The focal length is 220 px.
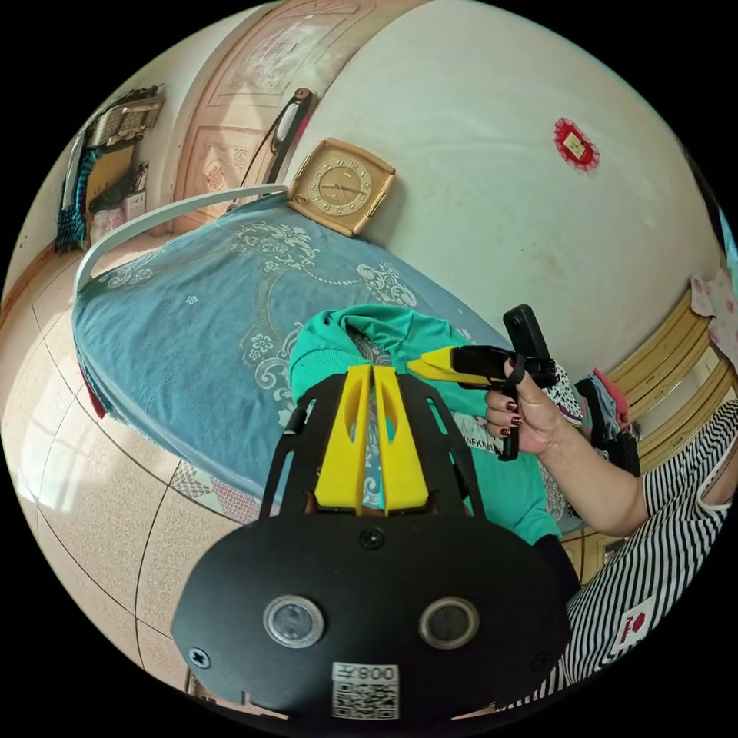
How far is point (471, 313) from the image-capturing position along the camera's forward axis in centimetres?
150.3

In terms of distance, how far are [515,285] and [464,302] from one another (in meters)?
0.435

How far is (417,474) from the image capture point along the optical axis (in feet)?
0.227

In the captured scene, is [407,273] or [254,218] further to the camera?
[407,273]

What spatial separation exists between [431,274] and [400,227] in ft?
1.321

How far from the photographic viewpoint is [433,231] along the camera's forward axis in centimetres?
123.4

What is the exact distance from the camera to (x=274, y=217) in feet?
3.062

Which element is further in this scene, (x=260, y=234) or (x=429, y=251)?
(x=429, y=251)

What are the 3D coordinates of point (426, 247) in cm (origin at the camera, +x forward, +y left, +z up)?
(133.0, -37.6, 89.5)

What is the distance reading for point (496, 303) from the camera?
1510mm

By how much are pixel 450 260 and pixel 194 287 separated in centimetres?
150.7

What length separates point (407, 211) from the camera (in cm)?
116.9

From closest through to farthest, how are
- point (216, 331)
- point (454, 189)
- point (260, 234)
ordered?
1. point (216, 331)
2. point (260, 234)
3. point (454, 189)

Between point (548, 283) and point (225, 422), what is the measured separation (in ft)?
6.801

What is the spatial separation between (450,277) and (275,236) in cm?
120.3

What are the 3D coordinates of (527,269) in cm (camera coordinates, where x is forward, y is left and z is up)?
(124.7, -115.7, 79.5)

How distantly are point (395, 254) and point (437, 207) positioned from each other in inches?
17.52

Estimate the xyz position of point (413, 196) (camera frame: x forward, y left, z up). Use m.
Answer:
(1.092, -0.267, 1.155)

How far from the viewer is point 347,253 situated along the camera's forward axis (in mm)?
1067

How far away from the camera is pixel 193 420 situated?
0.351 meters

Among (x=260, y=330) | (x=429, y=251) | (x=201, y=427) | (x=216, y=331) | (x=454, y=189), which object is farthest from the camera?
(x=429, y=251)

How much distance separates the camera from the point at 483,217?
1087 mm

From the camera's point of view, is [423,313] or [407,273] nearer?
[423,313]
